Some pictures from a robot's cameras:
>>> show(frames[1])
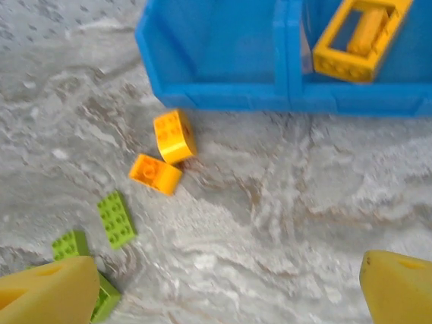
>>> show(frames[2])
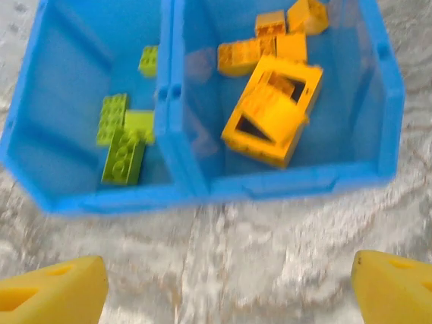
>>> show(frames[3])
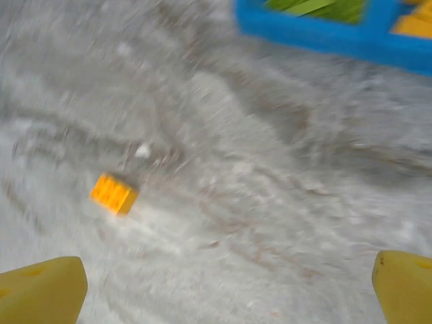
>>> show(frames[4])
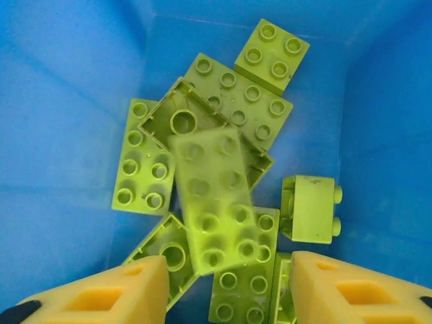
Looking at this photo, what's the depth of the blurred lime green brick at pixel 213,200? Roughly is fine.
125 millimeters.

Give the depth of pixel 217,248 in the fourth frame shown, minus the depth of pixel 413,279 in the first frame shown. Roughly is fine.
54 millimeters.

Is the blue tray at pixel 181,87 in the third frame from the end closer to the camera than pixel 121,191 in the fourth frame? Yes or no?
No.

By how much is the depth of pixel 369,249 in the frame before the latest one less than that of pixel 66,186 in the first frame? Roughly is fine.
136 millimeters.

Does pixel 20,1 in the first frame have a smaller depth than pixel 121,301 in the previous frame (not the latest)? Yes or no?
No.

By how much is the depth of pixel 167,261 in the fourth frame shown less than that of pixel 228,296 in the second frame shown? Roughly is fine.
115 millimeters.

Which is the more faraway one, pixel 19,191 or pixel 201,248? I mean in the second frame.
Pixel 19,191.

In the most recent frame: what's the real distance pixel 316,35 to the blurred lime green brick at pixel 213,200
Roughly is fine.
121 millimeters.

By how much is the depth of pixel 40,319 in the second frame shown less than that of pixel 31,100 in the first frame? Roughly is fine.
437 millimeters.

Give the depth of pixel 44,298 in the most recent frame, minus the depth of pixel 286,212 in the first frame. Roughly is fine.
-228 millimeters.

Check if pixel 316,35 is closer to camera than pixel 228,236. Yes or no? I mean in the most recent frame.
No.

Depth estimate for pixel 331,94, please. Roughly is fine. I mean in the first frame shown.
260 millimeters.

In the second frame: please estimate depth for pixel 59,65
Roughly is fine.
313 millimeters.

